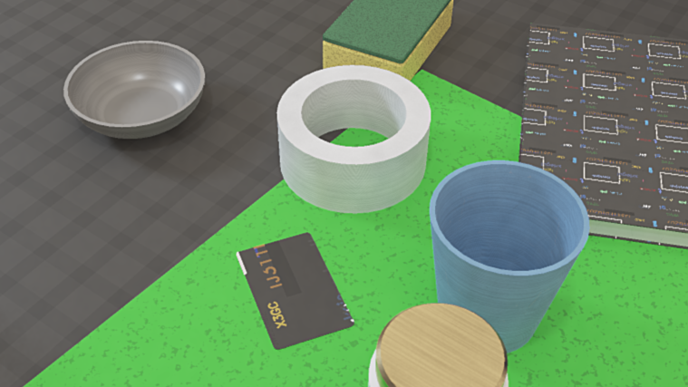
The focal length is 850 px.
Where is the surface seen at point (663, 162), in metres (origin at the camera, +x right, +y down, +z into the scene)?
(0.232, -0.022, 0.619)

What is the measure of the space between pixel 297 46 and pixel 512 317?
0.359 m

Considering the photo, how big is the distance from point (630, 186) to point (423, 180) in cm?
14.6

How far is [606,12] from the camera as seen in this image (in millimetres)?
787

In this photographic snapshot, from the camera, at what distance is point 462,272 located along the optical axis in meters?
0.462

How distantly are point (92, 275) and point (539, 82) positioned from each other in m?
0.377

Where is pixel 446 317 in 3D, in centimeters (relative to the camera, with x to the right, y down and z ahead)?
(4.9, 6.0, 40.6)

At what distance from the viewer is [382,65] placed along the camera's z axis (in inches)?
27.05

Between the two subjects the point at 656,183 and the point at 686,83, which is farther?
the point at 686,83

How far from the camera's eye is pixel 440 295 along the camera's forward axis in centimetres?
51.0

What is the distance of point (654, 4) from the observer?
79.6cm

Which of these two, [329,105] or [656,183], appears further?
[329,105]

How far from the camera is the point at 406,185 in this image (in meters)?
0.606

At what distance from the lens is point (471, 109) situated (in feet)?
2.254

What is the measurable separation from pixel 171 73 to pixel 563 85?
12.55 inches

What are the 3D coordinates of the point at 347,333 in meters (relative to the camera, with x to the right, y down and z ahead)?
(0.002, 0.088, 0.531)

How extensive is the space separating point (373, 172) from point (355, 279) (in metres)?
0.074

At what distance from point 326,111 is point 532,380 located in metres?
0.259

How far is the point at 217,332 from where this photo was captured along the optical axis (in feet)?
1.741

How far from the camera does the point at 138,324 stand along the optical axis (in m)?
0.535
